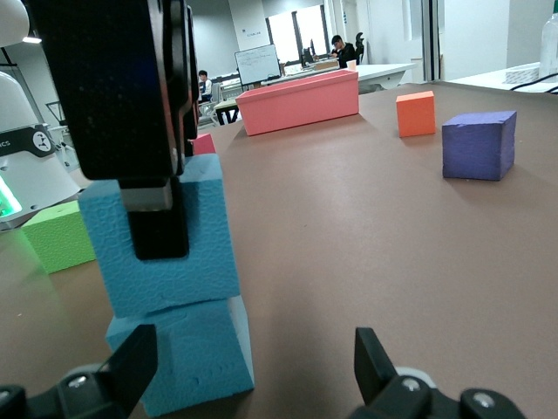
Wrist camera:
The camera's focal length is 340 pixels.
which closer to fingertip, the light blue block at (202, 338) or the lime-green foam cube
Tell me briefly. The answer is the light blue block.
